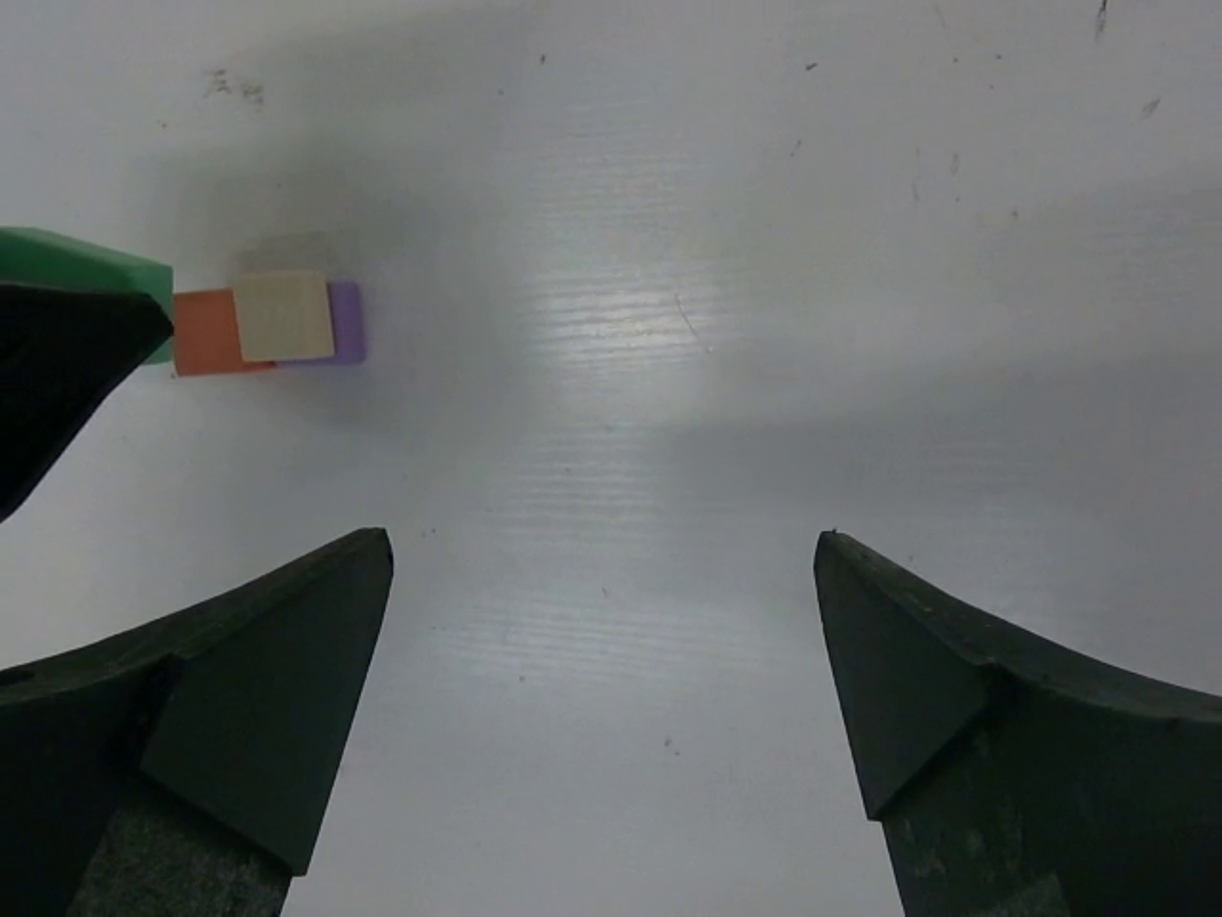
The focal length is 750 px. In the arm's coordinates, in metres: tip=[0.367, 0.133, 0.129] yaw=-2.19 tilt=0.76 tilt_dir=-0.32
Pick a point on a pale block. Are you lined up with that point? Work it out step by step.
Pale block: at (283, 316)
Spot straight below the gripper: (702, 460)
Error right in the image: about -0.137 m
Error up in the image: about 0.048 m
Image right, in the arm's axes = (cos(yaw), sin(yaw)) = (cos(-2.19), sin(-2.19)) = (-0.580, -0.814)
Image up, in the arm's axes = (-sin(yaw), cos(yaw)) = (0.814, -0.580)
Move = error right * image right + error up * image up = -0.137 * (-0.580, -0.814) + 0.048 * (0.814, -0.580) = (0.119, 0.084) m
Target = tip + move = (0.367, 0.133) + (0.119, 0.084) = (0.486, 0.217) m
Length of the move = sqrt(0.119^2 + 0.084^2) = 0.146 m
Lined up (within 0.02 m)? 0.146 >= 0.02, so no
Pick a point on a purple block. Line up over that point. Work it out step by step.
Purple block: at (346, 321)
Spot straight below the gripper: (702, 460)
Error right in the image: about -0.128 m
Error up in the image: about 0.047 m
Image right, in the arm's axes = (cos(yaw), sin(yaw)) = (cos(-2.19), sin(-2.19)) = (-0.580, -0.814)
Image up, in the arm's axes = (-sin(yaw), cos(yaw)) = (0.814, -0.580)
Move = error right * image right + error up * image up = -0.128 * (-0.580, -0.814) + 0.047 * (0.814, -0.580) = (0.112, 0.077) m
Target = tip + move = (0.367, 0.133) + (0.112, 0.077) = (0.479, 0.210) m
Length of the move = sqrt(0.112^2 + 0.077^2) = 0.136 m
Lined up before the move (within 0.02 m)? 0.136 >= 0.02, so no
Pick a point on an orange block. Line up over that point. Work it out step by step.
Orange block: at (201, 335)
Spot straight below the gripper: (702, 460)
Error right in the image: about -0.173 m
Error up in the image: about 0.043 m
Image right, in the arm's axes = (cos(yaw), sin(yaw)) = (cos(-2.19), sin(-2.19)) = (-0.580, -0.814)
Image up, in the arm's axes = (-sin(yaw), cos(yaw)) = (0.814, -0.580)
Move = error right * image right + error up * image up = -0.173 * (-0.580, -0.814) + 0.043 * (0.814, -0.580) = (0.135, 0.116) m
Target = tip + move = (0.367, 0.133) + (0.135, 0.116) = (0.502, 0.249) m
Length of the move = sqrt(0.135^2 + 0.116^2) = 0.178 m
Lined up before the move (within 0.02 m)? 0.178 >= 0.02, so no
